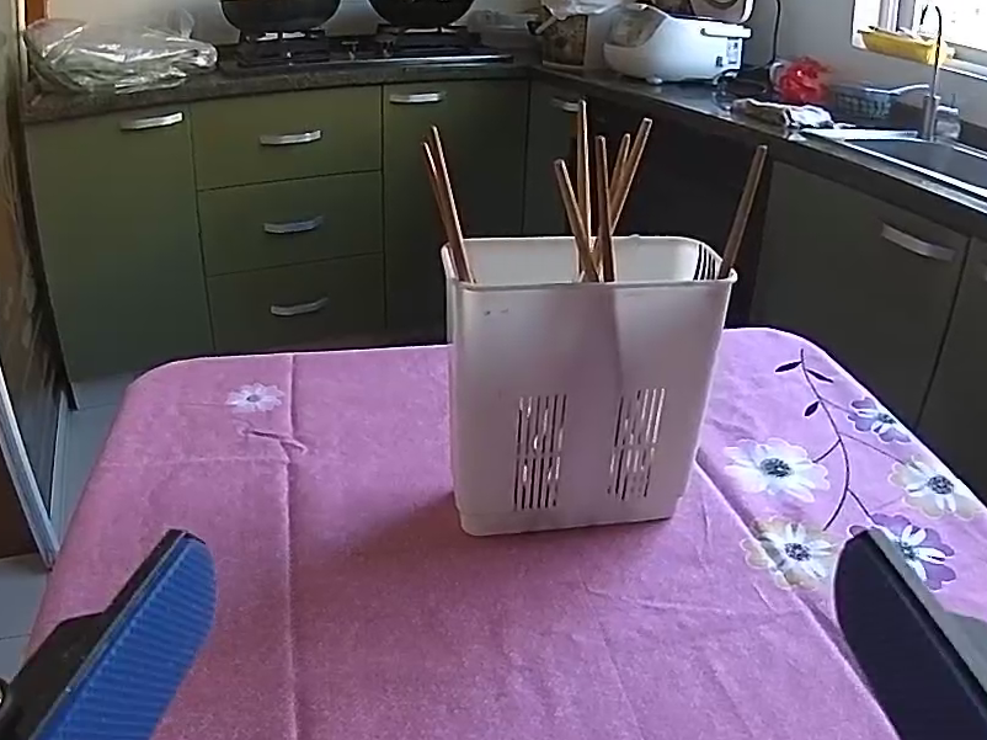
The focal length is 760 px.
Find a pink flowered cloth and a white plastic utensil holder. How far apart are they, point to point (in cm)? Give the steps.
Pink flowered cloth: pixel (531, 731), depth ≈ 30.2 cm
White plastic utensil holder: pixel (587, 386), depth ≈ 38.0 cm
Gap in the image plane ≈ 15.2 cm
Depth gap = 38.0 − 30.2 = 7.8 cm
Distance = √(gap in the image plane² + depth gap²) = √(15.2² + 7.8²) = 17.1 cm
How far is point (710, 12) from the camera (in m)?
1.741
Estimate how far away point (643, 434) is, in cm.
40.1
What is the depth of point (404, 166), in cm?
185.5
